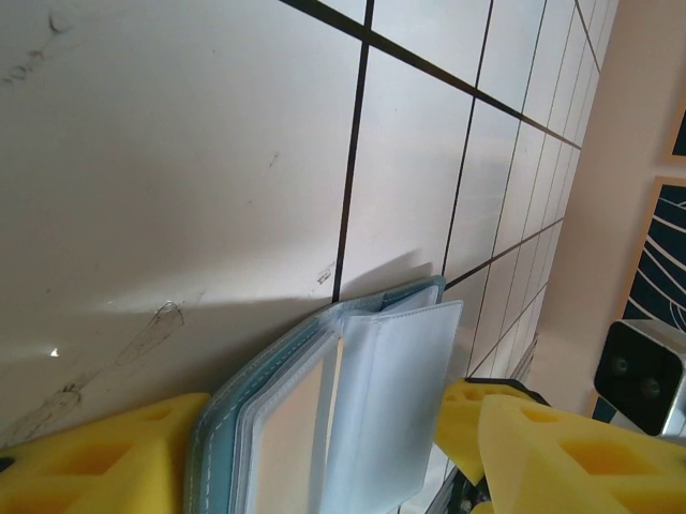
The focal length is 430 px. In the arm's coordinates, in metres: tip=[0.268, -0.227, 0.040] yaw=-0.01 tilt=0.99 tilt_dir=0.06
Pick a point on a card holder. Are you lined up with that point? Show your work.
Card holder: at (375, 397)
Where the gripper would land, going straight down: (292, 387)
Offset right in the image ≈ 0.044 m
Offset up in the image ≈ -0.036 m
Image right, in the arm's axes = (cos(yaw), sin(yaw)) = (cos(-0.01), sin(-0.01)) = (1.000, -0.010)
Image up, in the arm's axes = (-sin(yaw), cos(yaw)) = (0.010, 1.000)
Move = offset right × image right + offset up × image up = 0.044 × (1.000, -0.010) + (-0.036) × (0.010, 1.000) = (0.044, -0.036) m
Goal = tip + move = (0.268, -0.227) + (0.044, -0.036) = (0.312, -0.263) m
Distance to move = √(0.044² + (-0.036)²) = 0.057 m
Lined up (within 0.02 m)? 0.057 ≥ 0.02, so no
